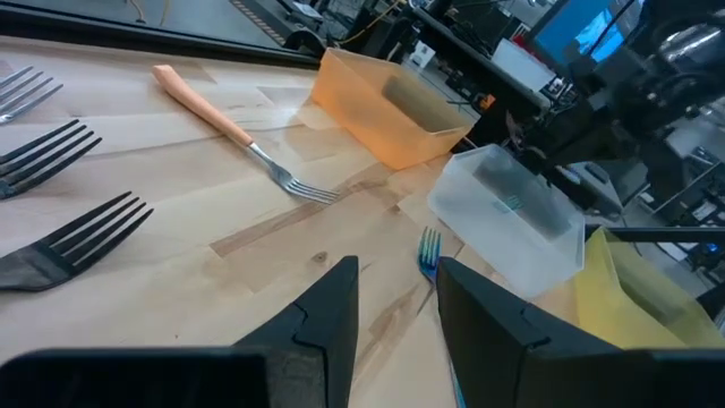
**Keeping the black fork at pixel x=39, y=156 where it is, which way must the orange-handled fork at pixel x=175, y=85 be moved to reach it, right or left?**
Left.

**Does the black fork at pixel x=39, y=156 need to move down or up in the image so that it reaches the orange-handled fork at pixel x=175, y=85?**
Up.

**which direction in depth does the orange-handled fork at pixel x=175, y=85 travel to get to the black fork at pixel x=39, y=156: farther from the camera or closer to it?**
Closer.

